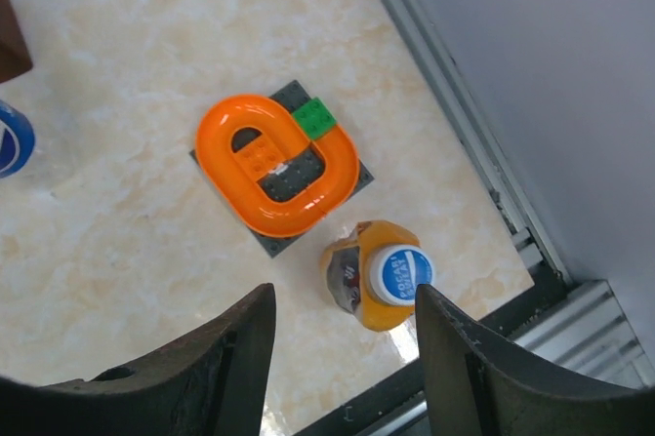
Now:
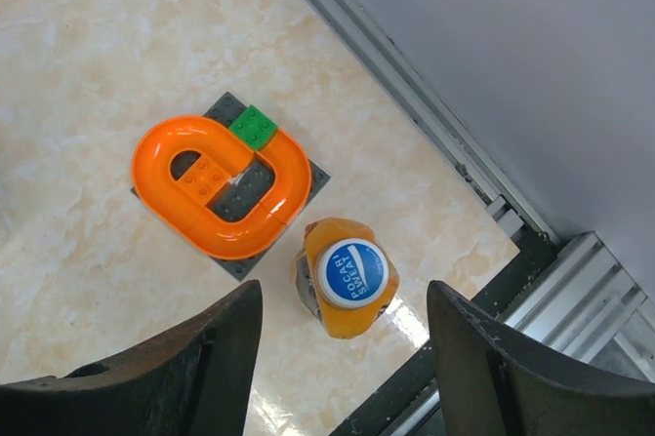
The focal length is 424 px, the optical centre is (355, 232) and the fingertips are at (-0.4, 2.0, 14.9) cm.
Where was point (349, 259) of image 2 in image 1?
[404, 263]
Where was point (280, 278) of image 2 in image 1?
[309, 263]
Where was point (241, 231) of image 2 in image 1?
[282, 212]
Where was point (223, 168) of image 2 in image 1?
[279, 150]
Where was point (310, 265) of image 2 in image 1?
[361, 260]
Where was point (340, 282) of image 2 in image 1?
[392, 281]
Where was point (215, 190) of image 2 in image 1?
[268, 169]
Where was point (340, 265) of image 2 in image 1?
[395, 266]
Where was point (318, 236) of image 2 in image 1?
[373, 235]
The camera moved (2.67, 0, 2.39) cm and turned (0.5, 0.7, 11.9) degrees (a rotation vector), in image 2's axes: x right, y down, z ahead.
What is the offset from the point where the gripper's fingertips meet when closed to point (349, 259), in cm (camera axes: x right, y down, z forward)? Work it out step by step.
Same point in image 1: (404, 263)
Lens distortion: small
With the camera's turn undone = (404, 263) rotated by (-0.5, -0.7, -11.9) degrees = (405, 256)
Disparity in x = 405 - 349 = 56 px
Pixels from centre = 405 - 355 = 50 px
Depth = (focal length · move right - pixels from centre · move ahead) / disparity = (424 · 2.67 - 50 · 2.39) / 56 = (1132.08 - 119.5) / 56 = 1012.58 / 56 = 18.1 cm
Right of the camera = (x - centre x) · depth / focal length = (349 - 355) · 18.1 / 424 = -0.3 cm
Down from the camera = (y - centre y) · depth / focal length = (259 - 232) · 18.1 / 424 = 1.2 cm
From the fingertips = (right, down, depth) - fingertips = (-0.3, 1.2, 18.1) - (-0.4, 2.0, 14.9) = (0.1, -0.8, 3.2) cm
Between the fingers? no
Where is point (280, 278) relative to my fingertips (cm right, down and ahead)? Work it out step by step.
Same point in image 1: (309, 263)
Lens distortion: small
With the camera's turn undone = (309, 263) rotated by (-0.5, -0.7, -11.9) degrees = (312, 276)
Disparity in x = 312 - 280 = 32 px
Pixels from centre = 312 - 355 = -43 px
Depth = (focal length · move right - pixels from centre · move ahead) / disparity = (424 · 2.67 - (-43) · 2.39) / 32 = (1132.08 - (-102.77)) / 32 = 1234.85 / 32 = 38.6 cm
Right of the camera = (x - centre x) · depth / focal length = (280 - 355) · 38.6 / 424 = -6.8 cm
Down from the camera = (y - centre y) · depth / focal length = (278 - 232) · 38.6 / 424 = 4.2 cm
From the fingertips = (right, down, depth) - fingertips = (-6.8, 4.2, 38.6) - (-0.4, 2.0, 14.9) = (-6.4, 2.2, 23.7) cm
Between the fingers? no
